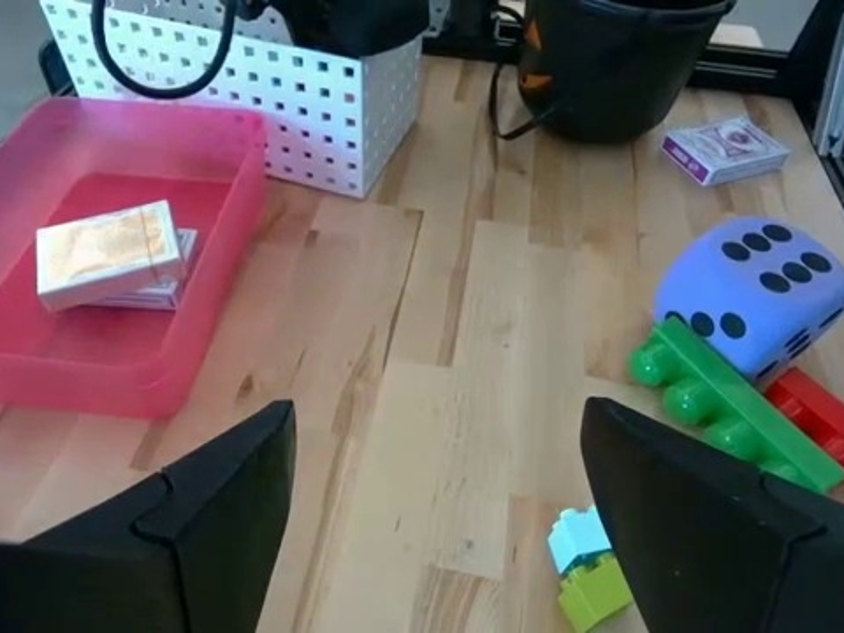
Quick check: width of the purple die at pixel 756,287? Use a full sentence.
Edge to edge, the purple die at pixel 756,287 spans 9.2 cm.
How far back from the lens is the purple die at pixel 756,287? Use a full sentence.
The range from the camera to the purple die at pixel 756,287 is 32.4 cm.
